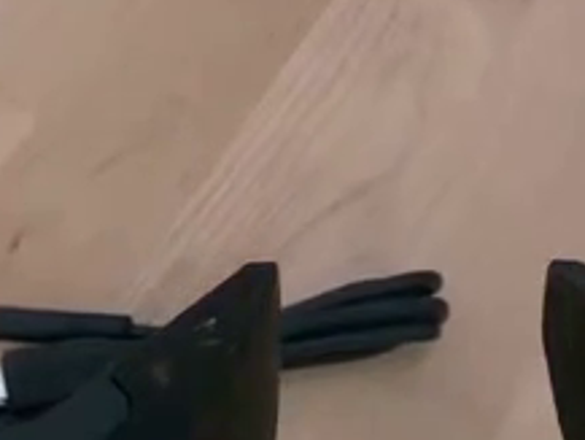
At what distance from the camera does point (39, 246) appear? approximately 8.9 in
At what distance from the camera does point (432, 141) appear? approximately 9.0 in
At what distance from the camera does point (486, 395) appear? approximately 8.2 in
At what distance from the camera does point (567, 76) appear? approximately 9.1 in
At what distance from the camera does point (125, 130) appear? approximately 9.2 in
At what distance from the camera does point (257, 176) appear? approximately 9.0 in
